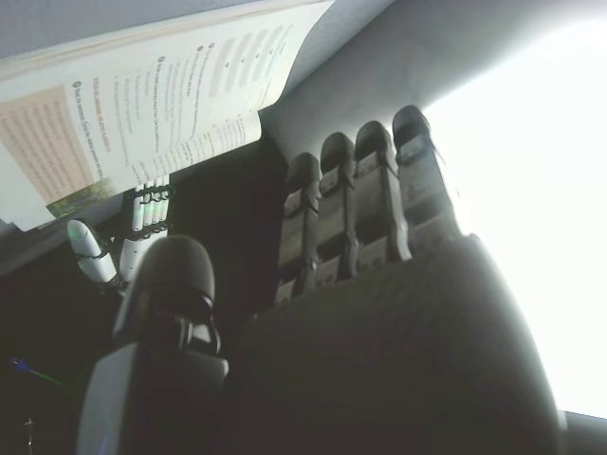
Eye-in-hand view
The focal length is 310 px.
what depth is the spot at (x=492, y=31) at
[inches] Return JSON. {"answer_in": 15.2}
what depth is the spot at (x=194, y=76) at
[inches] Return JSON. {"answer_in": 10.0}
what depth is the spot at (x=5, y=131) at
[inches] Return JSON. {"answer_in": 6.5}
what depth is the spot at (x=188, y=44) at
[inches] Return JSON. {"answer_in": 8.3}
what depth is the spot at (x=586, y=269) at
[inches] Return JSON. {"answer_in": 17.6}
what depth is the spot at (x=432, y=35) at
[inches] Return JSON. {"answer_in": 16.8}
